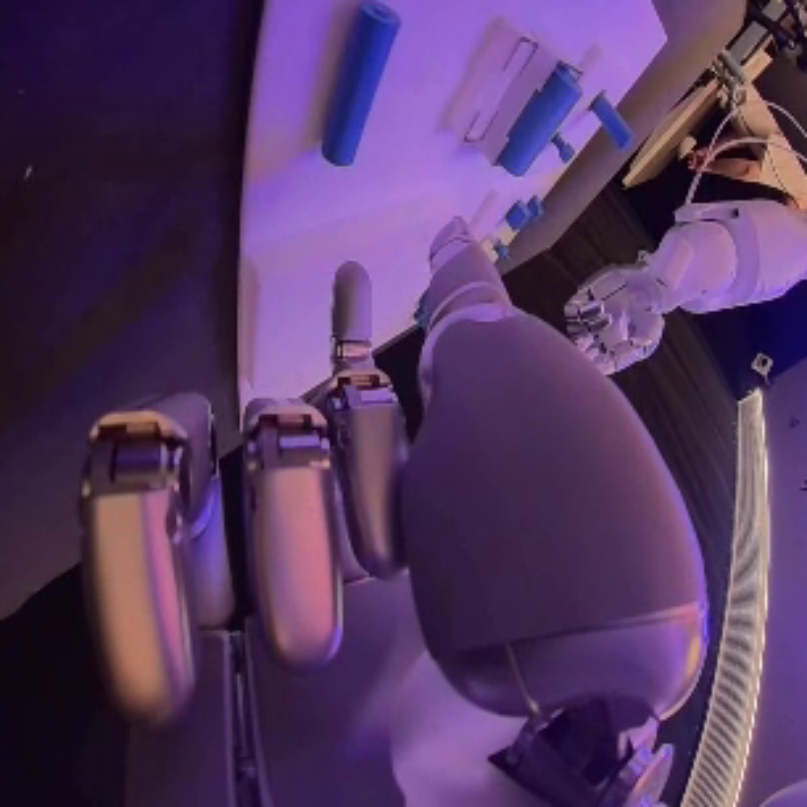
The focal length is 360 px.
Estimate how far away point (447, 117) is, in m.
0.17
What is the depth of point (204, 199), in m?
0.11
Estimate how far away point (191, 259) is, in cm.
12.9
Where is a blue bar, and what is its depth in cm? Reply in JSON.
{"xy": [359, 83], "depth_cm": 10.0}
